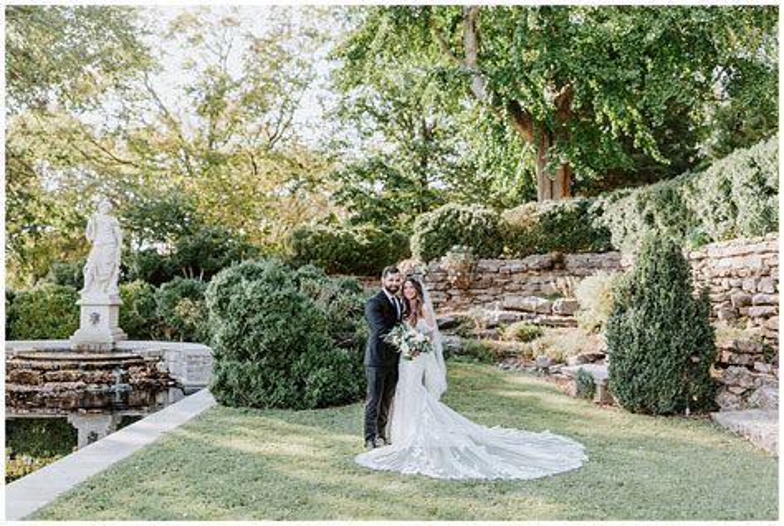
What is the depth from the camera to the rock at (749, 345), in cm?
820.3
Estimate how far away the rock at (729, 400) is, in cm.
803.1
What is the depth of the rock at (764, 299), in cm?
885.9
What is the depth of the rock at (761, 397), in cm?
758.2
